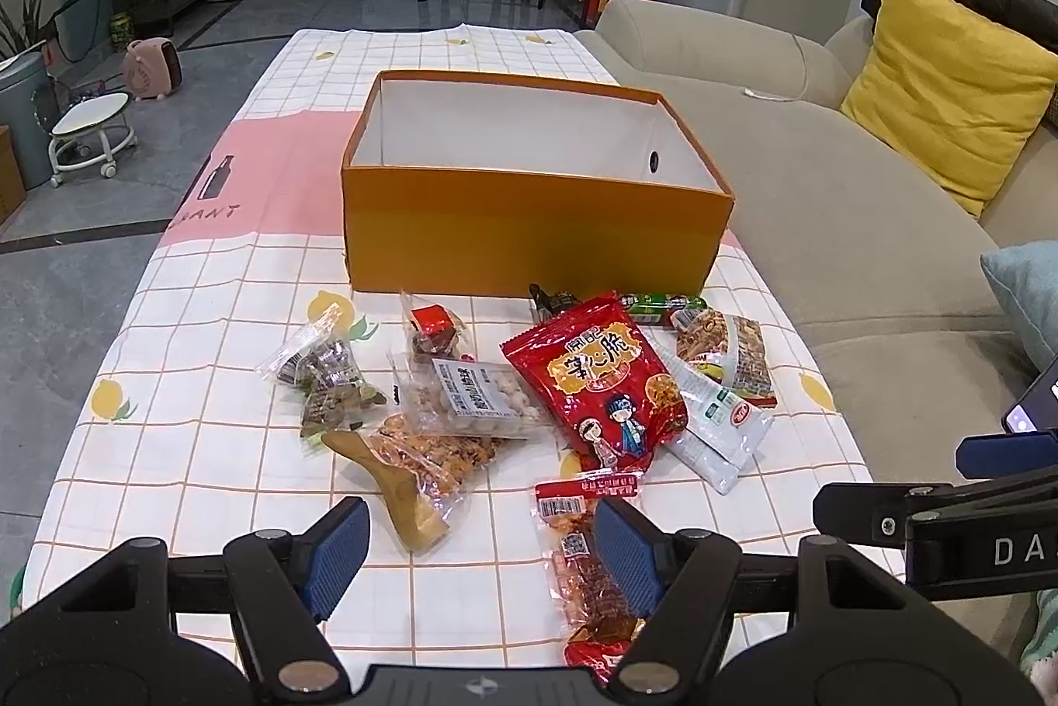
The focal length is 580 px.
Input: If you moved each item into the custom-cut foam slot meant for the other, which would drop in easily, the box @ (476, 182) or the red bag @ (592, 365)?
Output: the red bag
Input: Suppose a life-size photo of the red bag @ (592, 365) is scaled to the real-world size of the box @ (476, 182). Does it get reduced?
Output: no
